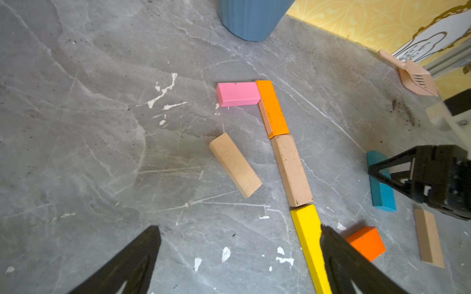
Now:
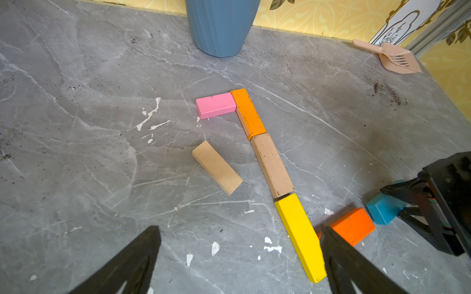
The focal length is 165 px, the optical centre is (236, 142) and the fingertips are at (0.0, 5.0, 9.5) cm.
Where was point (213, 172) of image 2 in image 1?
[231, 169]
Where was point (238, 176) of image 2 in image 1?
[258, 178]
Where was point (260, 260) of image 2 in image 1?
[272, 272]
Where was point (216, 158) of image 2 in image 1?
[236, 154]
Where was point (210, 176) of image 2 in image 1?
[226, 173]
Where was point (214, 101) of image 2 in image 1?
[237, 89]
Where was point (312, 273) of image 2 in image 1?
[323, 290]
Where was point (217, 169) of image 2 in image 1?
[236, 167]
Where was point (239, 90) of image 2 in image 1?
[264, 82]
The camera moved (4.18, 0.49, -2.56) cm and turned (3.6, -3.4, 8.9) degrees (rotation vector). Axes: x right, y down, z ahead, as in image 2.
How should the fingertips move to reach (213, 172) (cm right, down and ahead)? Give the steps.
Same point in image 1: (231, 169)
Lens distortion: small
Without the rotation = (231, 169) rotated by (-3.6, 3.4, -8.9) degrees = (246, 179)
Parallax in x = 246 − 213 = 33 px
Pixels from centre = 246 − 236 = 10 px
Depth = (focal length × move right − pixels from centre × move ahead) ÷ parallax = (165 × 4.18 − 10 × (-2.56)) ÷ 33 = (689.7 − (-25.6)) ÷ 33 = 715.3 ÷ 33 = 21.7 cm
Right of the camera ≈ -3.1 cm
Down from the camera ≈ 3.8 cm
Offset = (right, down, depth) − fingertips = (-3.1, 3.8, 21.7) − (0.0, 5.0, 9.5) = (-3.1, -1.2, 12.2) cm
Between the fingers? no
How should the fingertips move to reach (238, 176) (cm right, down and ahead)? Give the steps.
Same point in image 1: (258, 178)
Lens distortion: small
Without the rotation = (258, 178) rotated by (-3.6, 3.4, -8.9) degrees = (275, 185)
Parallax in x = 275 − 238 = 37 px
Pixels from centre = 275 − 236 = 39 px
Depth = (focal length × move right − pixels from centre × move ahead) ÷ parallax = (165 × 4.18 − 39 × (-2.56)) ÷ 37 = (689.7 − (-99.84)) ÷ 37 = 789.54 ÷ 37 = 21.3 cm
Right of the camera ≈ 0.3 cm
Down from the camera ≈ 4.2 cm
Offset = (right, down, depth) − fingertips = (0.3, 4.2, 21.3) − (0.0, 5.0, 9.5) = (0.3, -0.8, 11.8) cm
Between the fingers? no
